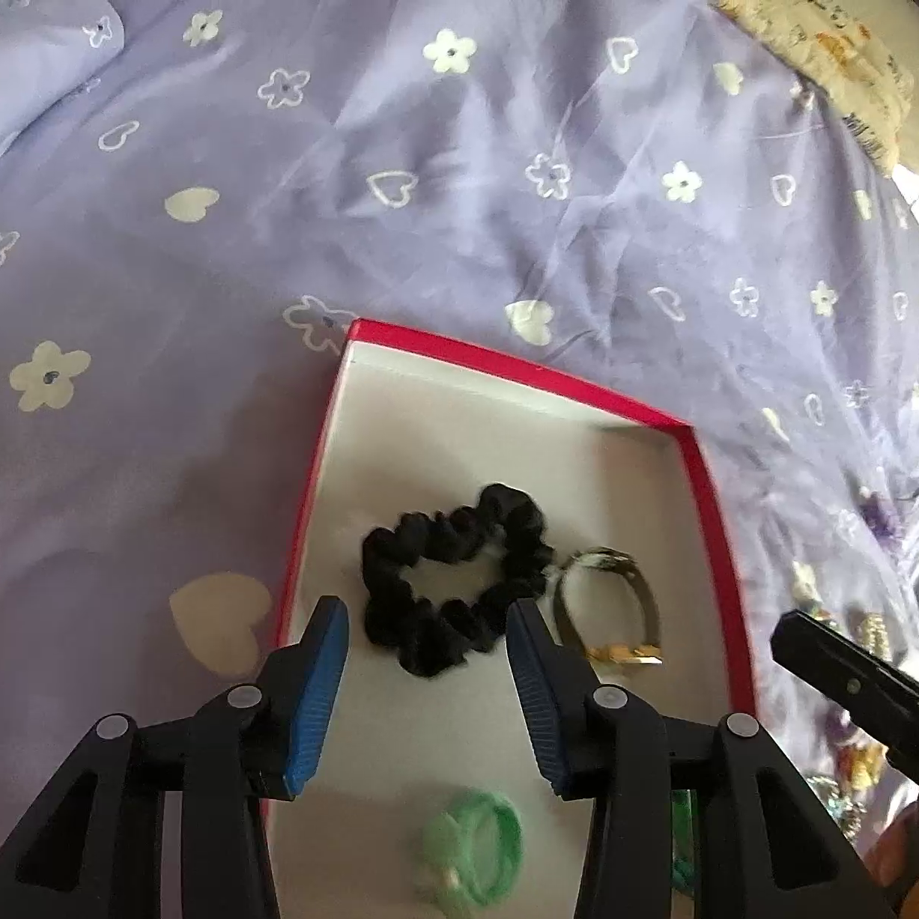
Measured across, the black scrunchie comes to 54 millimeters.
The distance from the camera to the lilac flowered bedsheet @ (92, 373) is 168 millimeters.
The black scrunchie @ (429, 637) and the shallow red-rimmed cardboard box @ (429, 417) sit about 108 millimeters from each other.
Between the shallow red-rimmed cardboard box and the black scrunchie, the one more in the foreground is the black scrunchie.
